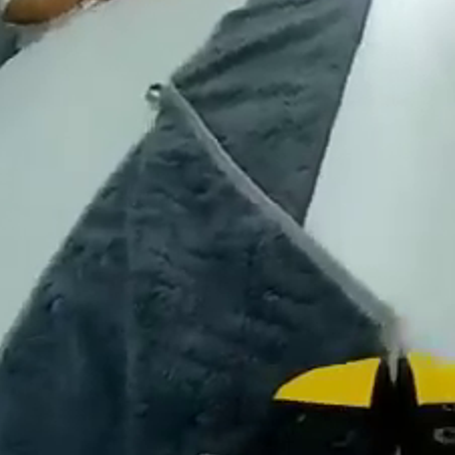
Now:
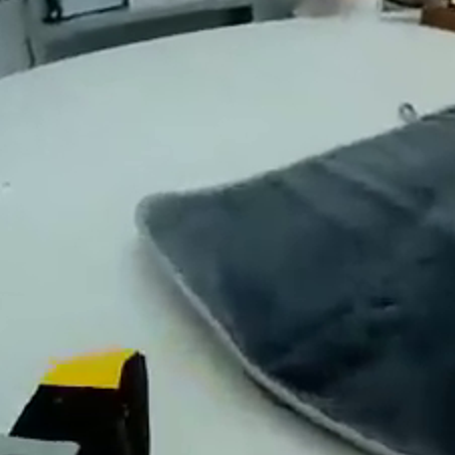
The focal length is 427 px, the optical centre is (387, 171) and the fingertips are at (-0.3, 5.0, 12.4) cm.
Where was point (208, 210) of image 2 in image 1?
[3, 397]
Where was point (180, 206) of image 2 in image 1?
out of view
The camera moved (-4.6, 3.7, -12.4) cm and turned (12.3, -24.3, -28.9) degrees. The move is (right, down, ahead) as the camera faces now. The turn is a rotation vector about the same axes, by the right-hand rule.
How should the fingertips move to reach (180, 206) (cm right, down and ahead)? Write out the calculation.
Match in image 1: out of view, so can't triangulate
Estimated depth ≈ 30.5 cm
Right of the camera ≈ -16.2 cm
Down from the camera ≈ 2.8 cm
Offset = (right, down, depth) - fingertips = (-16.2, 2.8, 30.5) - (-0.3, 5.0, 12.4) = (-15.9, -2.2, 18.1) cm
Would the fingertips close on that exact spot? no
